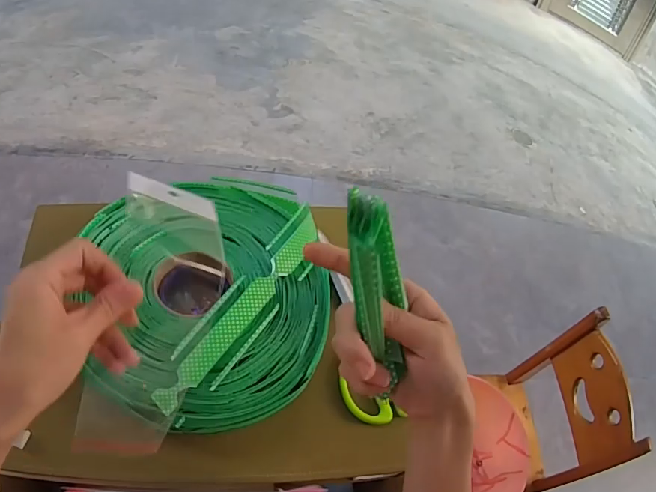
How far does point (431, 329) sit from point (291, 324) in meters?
0.205

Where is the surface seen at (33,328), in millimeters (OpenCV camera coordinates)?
(-155, 43, 205)

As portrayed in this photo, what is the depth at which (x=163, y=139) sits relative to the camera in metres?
1.343

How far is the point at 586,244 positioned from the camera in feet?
5.145

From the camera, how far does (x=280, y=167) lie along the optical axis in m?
1.363

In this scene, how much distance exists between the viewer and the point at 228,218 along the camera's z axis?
1.677 feet

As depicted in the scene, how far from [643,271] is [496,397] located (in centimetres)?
135.9

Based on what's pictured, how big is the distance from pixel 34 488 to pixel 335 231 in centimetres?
75.0

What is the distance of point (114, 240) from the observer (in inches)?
17.58

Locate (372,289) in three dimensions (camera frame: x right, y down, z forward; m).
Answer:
(0.024, 0.023, 0.250)

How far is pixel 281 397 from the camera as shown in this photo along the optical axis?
416mm

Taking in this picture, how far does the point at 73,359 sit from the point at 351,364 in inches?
6.30

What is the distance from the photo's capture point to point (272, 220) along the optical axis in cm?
52.9

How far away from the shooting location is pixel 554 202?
1655 mm

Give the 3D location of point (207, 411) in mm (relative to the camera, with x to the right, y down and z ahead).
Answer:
(-103, 147, 379)

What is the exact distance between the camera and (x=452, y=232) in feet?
4.677
